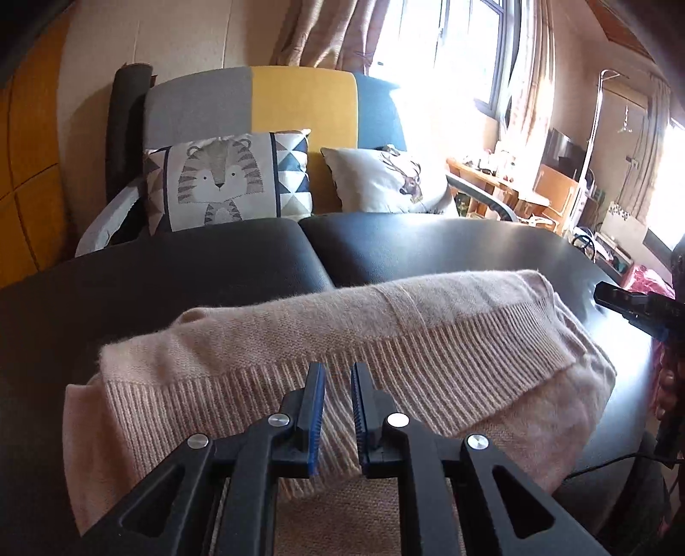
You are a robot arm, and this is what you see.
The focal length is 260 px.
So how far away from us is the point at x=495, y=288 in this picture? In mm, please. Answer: 202
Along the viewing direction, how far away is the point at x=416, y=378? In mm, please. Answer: 143
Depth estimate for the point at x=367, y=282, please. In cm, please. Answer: 28.3
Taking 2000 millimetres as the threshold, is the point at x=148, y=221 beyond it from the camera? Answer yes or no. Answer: no
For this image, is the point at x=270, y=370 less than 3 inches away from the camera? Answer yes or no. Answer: no
